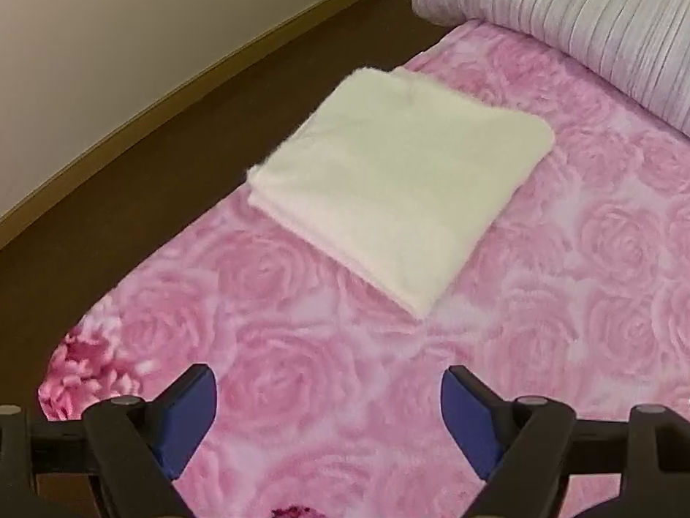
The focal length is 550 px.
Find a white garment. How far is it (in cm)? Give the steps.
Position in the image: (402, 170)
Opposite edges: (321, 106), (486, 228)
Size in the image = √((486 - 321)² + (228 - 106)²) = 205 px
Physical size ≈ 24.1 cm
Distance = focal length × physical size / size in the image = 550 × 24.1 / 205 = 64.7 cm
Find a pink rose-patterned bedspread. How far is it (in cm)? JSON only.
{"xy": [637, 269], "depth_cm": 56.8}
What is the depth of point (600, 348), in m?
0.509
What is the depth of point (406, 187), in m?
0.585
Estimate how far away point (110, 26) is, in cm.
122.7
